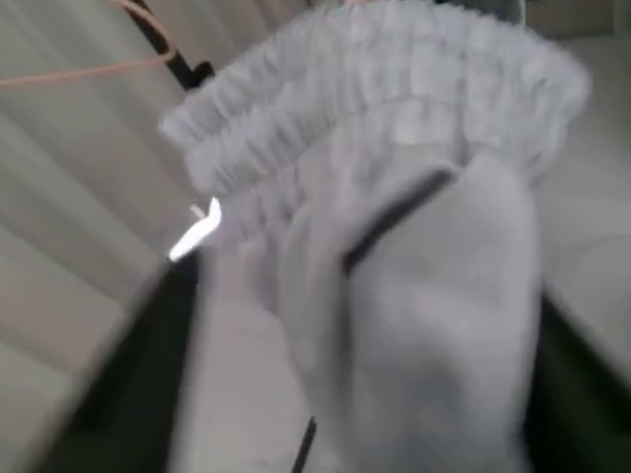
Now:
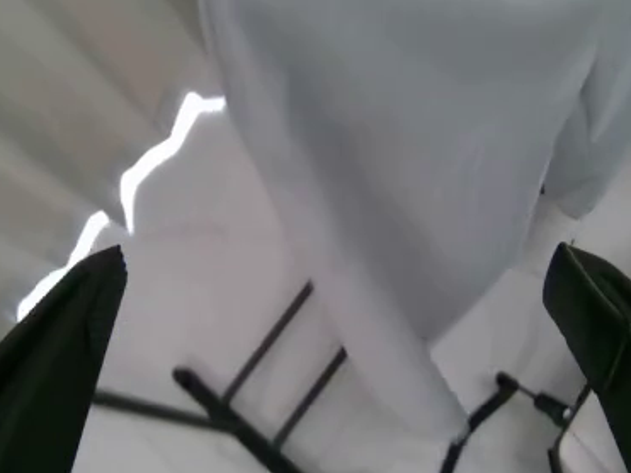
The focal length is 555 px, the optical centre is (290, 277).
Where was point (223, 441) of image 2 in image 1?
out of view
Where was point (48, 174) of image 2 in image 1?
out of view
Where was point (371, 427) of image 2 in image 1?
out of view
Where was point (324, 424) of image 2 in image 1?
out of view
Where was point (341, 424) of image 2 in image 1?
out of view
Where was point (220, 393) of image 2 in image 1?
out of view
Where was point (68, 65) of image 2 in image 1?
out of view
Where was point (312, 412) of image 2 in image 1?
out of view
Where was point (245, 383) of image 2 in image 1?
out of view
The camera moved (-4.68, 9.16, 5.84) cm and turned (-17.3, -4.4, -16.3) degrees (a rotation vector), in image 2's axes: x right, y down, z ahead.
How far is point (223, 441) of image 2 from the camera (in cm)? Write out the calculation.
Same point in image 1: out of view, so can't triangulate
Depth by eye ≈ 109.2 cm
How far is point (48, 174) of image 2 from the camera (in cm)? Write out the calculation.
Same point in image 1: out of view, so can't triangulate
Depth by eye ≈ 121.5 cm
